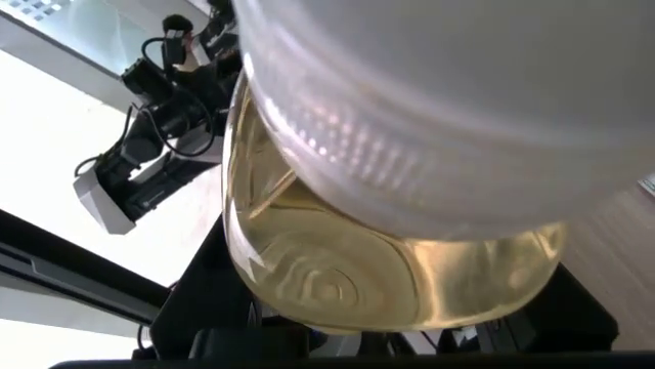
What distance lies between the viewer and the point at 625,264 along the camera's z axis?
34.1 cm

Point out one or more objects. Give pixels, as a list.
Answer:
- ribbed cap [440,103]
- pale yellow drink [410,255]

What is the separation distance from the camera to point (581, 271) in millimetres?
367

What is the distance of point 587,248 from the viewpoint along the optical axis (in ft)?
1.217

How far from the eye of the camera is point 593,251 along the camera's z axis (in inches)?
14.46

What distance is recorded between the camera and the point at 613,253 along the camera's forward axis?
0.353 metres

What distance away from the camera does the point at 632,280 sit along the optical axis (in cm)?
33.1
